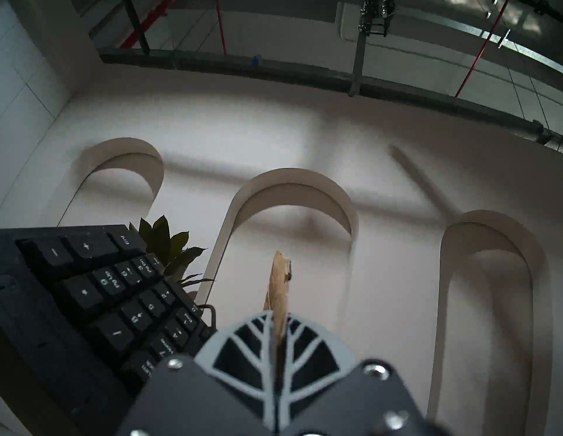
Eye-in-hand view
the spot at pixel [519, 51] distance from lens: 3.09 m
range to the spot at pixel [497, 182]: 1.85 m
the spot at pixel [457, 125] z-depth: 2.09 m
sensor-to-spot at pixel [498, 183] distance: 1.85 m
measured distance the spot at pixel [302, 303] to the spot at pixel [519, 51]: 4.29 m
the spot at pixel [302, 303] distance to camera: 1.67 m
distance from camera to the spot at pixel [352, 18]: 3.42 m
